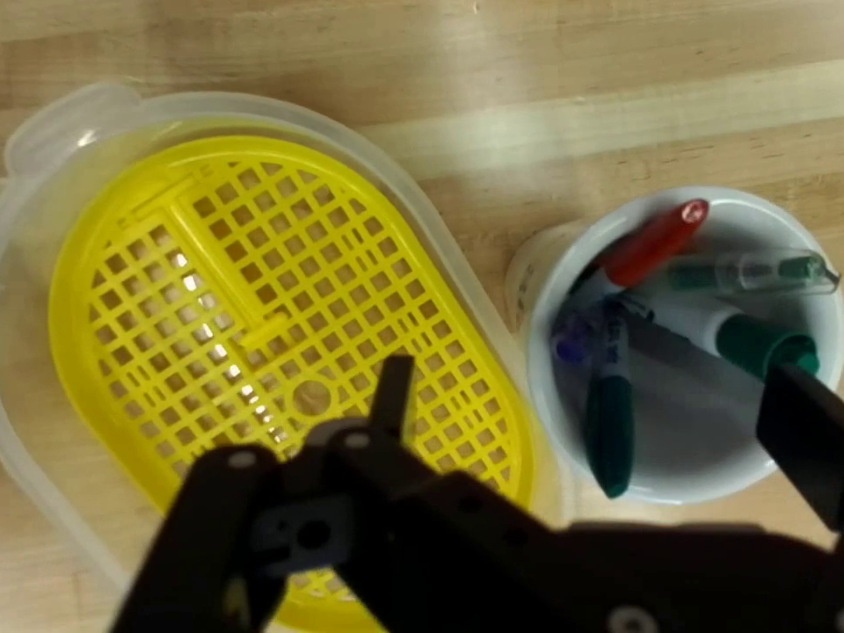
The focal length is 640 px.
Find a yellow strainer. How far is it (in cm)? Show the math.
Position in the image: (249, 280)
Opposite edges: (50, 322), (469, 319)
Size in pixels = sqrt((469 - 50)**2 + (322 - 319)**2) = 419 px
True size ~ 17.5 cm
Distance = focal length * true size / size in pixels = 640 * 17.5 / 419 = 26.7 cm
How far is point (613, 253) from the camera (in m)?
0.19
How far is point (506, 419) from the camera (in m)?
0.31
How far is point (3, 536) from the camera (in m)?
0.31
